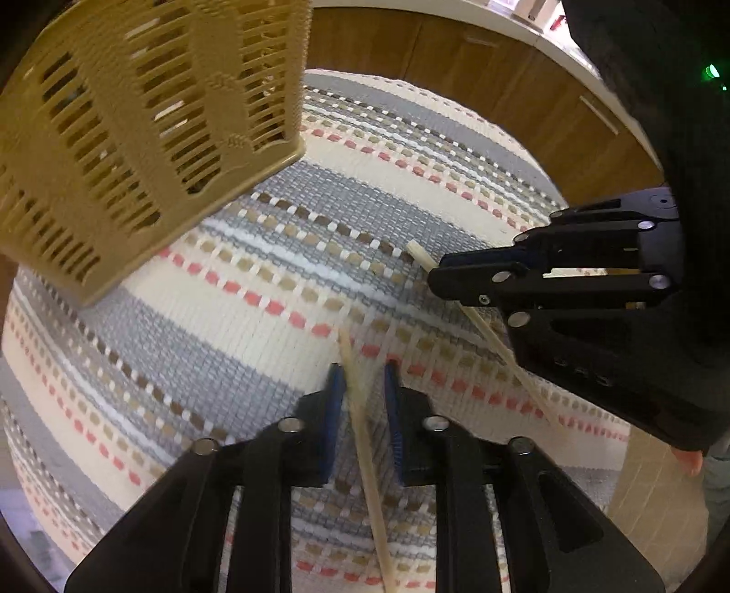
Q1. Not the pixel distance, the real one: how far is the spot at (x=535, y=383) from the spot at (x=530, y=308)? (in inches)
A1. 3.3 in

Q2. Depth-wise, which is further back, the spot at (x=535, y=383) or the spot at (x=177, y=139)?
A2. The spot at (x=535, y=383)

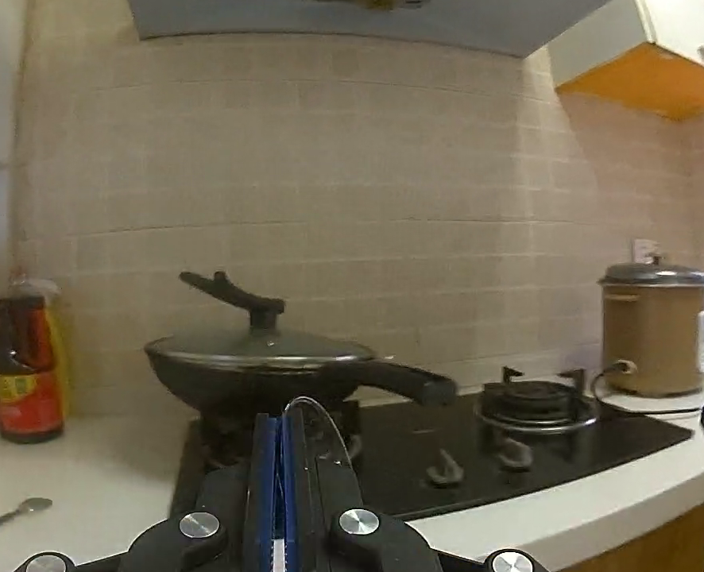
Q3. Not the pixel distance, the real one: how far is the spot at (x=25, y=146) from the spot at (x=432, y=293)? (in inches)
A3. 34.7 in

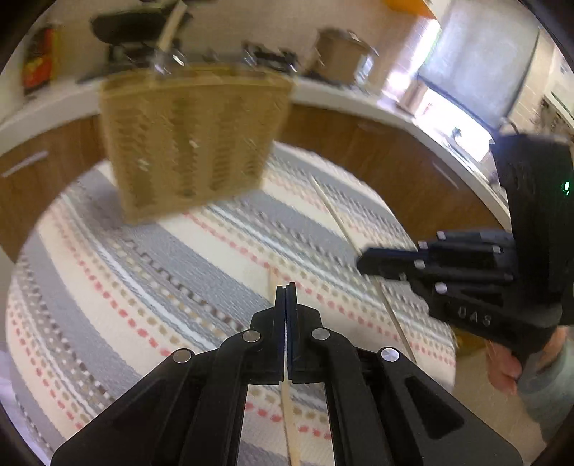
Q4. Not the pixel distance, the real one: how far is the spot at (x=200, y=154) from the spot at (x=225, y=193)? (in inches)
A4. 2.8 in

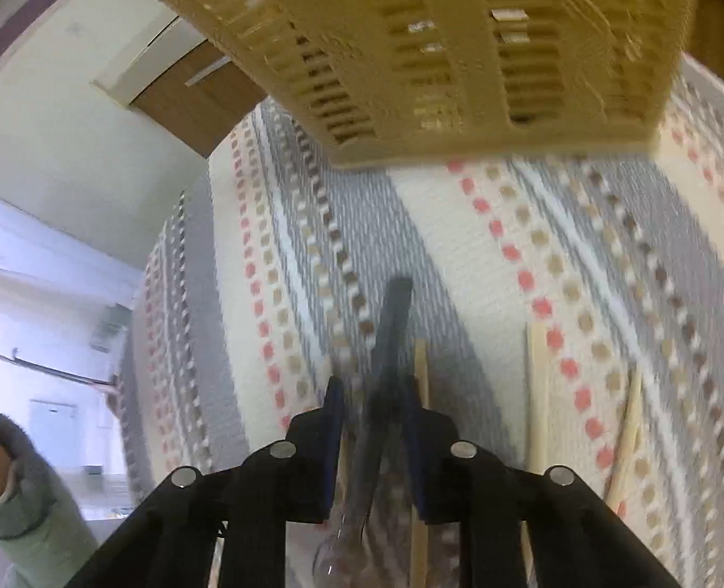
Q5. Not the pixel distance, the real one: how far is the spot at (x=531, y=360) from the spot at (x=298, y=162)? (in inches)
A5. 7.6 in

